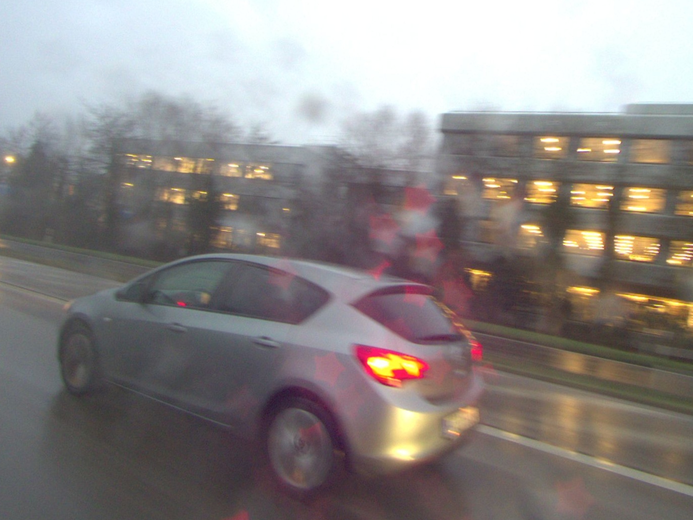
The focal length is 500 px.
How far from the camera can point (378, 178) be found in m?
29.8

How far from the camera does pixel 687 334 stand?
1974 cm

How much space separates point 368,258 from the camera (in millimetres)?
27201

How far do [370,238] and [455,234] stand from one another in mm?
6271

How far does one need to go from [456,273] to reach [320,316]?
2114 cm

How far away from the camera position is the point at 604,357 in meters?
15.5

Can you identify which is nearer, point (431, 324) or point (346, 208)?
point (431, 324)

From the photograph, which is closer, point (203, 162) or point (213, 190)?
point (203, 162)

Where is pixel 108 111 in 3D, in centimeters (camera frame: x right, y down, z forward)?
(-1548, -933, 3421)

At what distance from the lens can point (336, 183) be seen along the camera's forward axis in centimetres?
2957

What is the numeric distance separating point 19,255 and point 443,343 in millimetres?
22778

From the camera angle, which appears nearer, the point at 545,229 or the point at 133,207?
the point at 545,229

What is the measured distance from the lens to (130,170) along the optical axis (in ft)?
114

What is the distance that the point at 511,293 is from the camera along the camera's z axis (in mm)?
23092

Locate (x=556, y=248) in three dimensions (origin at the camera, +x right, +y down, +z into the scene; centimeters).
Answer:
(962, -52, 2197)

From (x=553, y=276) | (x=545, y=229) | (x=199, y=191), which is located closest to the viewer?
(x=553, y=276)

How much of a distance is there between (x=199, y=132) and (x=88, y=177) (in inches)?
343

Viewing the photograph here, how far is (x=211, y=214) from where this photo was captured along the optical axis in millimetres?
34950

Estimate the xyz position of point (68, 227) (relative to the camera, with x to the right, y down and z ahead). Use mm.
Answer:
(-20263, -2311, 38392)

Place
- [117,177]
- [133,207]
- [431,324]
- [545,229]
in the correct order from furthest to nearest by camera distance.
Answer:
[117,177], [133,207], [545,229], [431,324]

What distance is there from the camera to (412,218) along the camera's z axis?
28.5 meters

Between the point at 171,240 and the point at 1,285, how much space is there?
10.8m

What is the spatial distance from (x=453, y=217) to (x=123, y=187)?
22772 mm
